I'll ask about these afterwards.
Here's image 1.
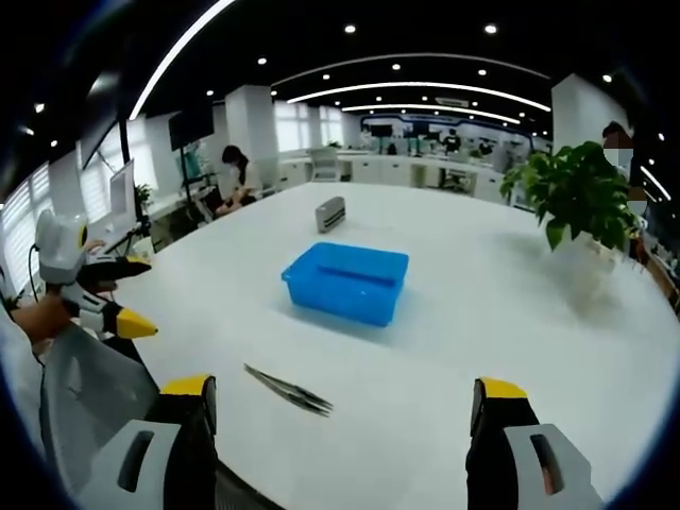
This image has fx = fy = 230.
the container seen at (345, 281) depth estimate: 15.2 inches
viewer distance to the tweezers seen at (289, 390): 8.7 inches
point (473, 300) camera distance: 12.7 inches
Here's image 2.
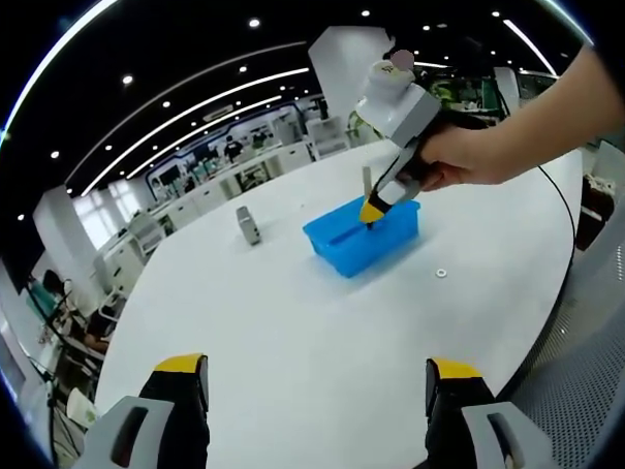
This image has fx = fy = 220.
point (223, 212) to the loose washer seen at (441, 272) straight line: 33.9 inches
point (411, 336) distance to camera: 7.7 inches
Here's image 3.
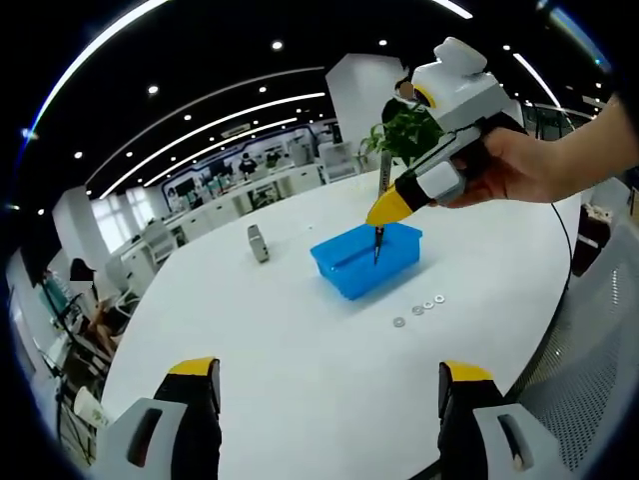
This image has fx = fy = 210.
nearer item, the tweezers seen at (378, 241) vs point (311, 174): The tweezers seen at (378, 241)
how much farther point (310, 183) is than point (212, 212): 14.0 inches
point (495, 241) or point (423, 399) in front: Point (423, 399)
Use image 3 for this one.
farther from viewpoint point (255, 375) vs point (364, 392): Point (255, 375)
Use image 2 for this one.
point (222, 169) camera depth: 194.2 inches
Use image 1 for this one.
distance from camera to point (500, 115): 129.9 inches
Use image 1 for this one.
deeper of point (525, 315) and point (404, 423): Point (525, 315)
